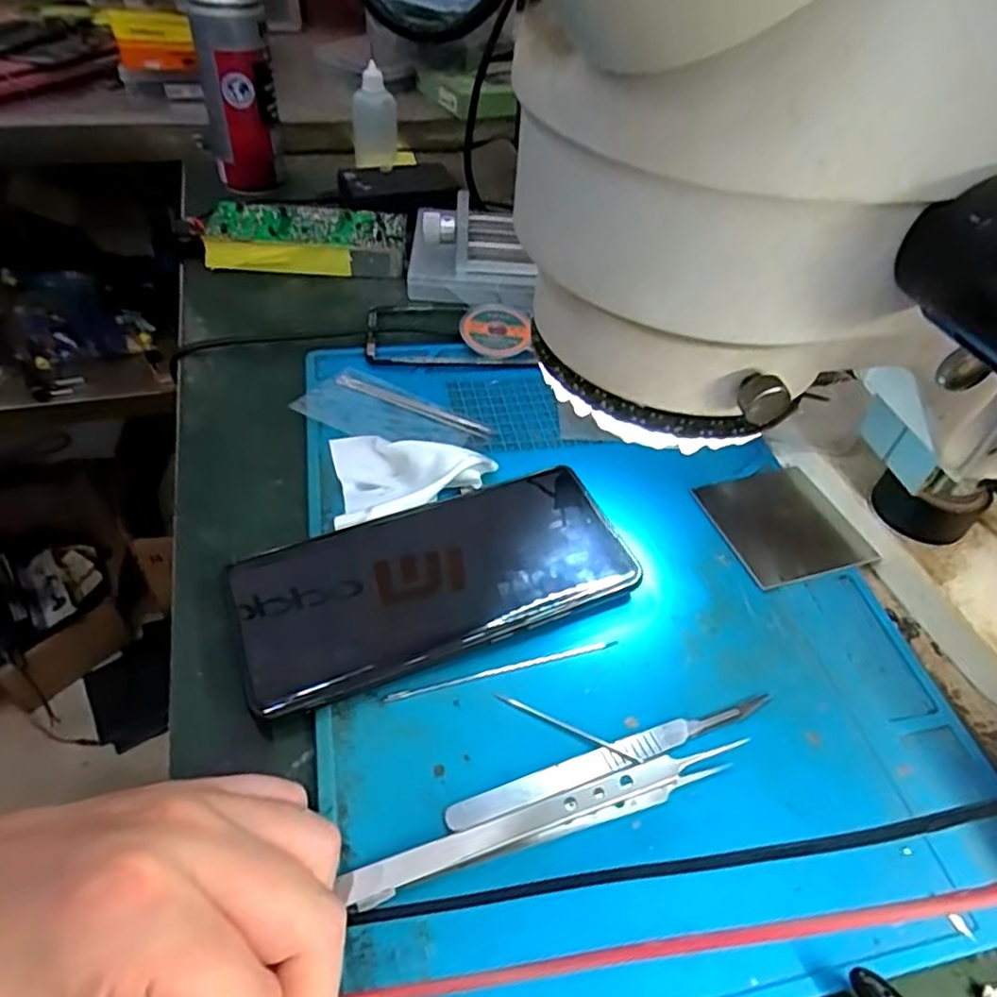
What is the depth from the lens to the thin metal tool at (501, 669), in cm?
27.4
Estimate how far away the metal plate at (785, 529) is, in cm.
34.3
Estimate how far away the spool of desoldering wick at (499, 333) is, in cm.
42.5
